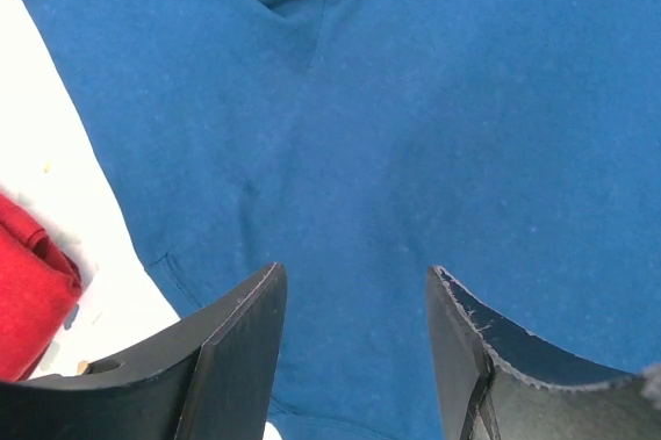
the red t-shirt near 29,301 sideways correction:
Left 17 centimeters
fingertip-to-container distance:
Can't see any container
